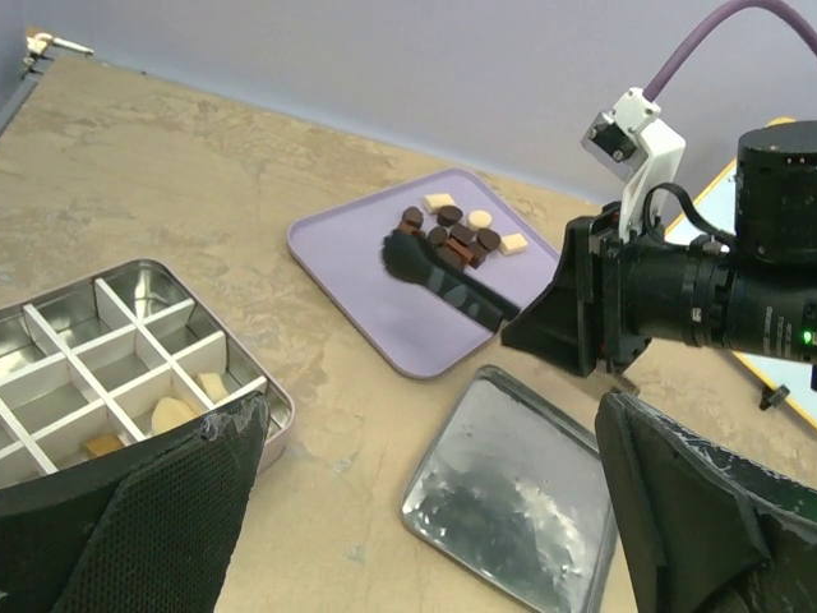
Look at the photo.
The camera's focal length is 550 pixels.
How far the fingers are from the lilac tray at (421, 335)?
roughly 41.0 cm
